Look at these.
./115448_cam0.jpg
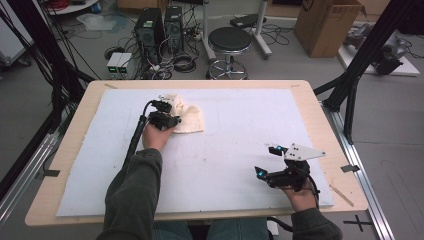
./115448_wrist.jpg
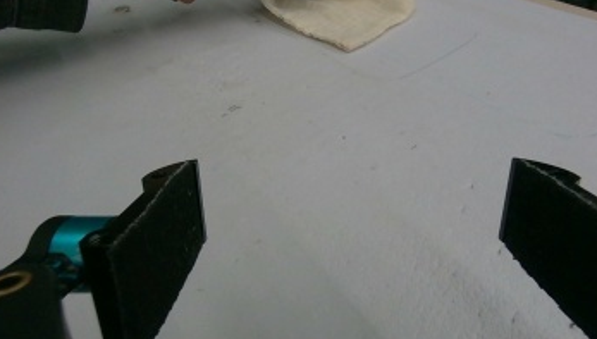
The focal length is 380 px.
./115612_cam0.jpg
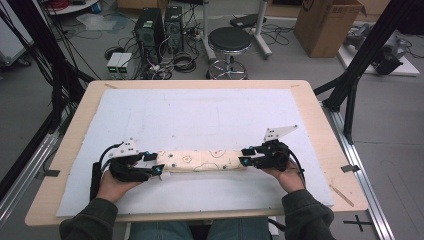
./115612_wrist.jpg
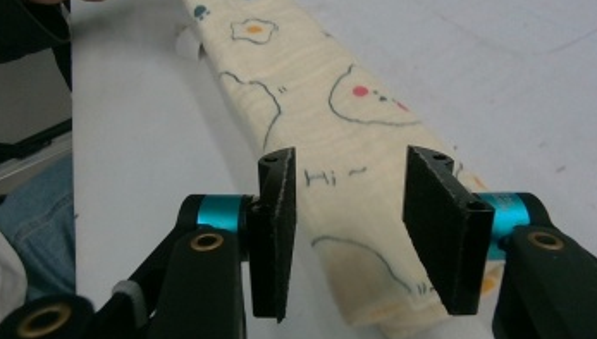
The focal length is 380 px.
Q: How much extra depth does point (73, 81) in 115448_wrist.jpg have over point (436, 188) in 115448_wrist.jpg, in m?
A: 0.099 metres more distance.
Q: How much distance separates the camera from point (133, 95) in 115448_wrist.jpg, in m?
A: 0.286 metres, roughly.
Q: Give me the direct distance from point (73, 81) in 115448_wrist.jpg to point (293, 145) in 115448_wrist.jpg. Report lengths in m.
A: My estimate is 0.197 metres.
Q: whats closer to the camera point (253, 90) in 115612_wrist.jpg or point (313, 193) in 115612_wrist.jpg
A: Going with point (313, 193) in 115612_wrist.jpg.
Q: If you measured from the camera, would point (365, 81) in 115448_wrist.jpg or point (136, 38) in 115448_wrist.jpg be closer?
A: It's point (365, 81) in 115448_wrist.jpg.
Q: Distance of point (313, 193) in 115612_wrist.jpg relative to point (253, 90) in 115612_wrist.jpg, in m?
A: The distance is about 0.083 metres.
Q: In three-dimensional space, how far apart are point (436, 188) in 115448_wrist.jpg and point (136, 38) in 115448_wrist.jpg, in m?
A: Best guess: 0.303 metres.
